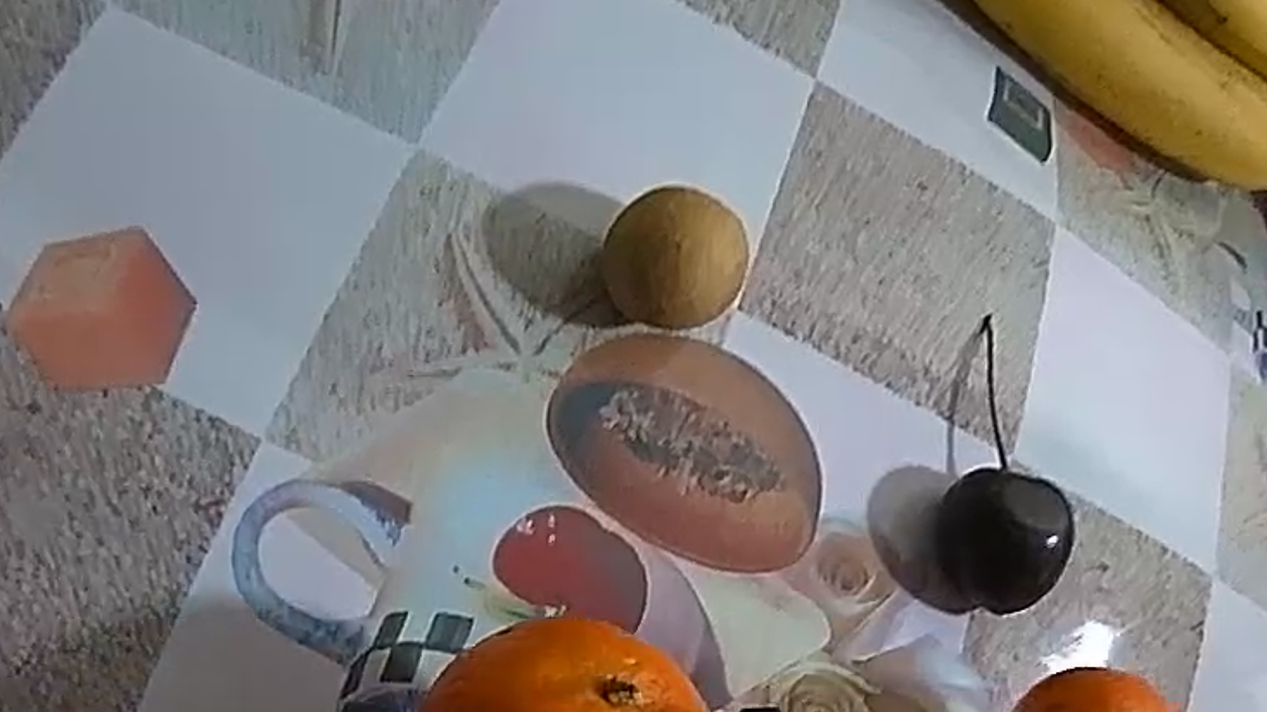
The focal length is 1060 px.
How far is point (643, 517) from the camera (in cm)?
18.2
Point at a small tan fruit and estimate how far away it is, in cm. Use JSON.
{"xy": [680, 254], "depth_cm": 17.2}
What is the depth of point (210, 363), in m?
0.167
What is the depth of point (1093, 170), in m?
0.240
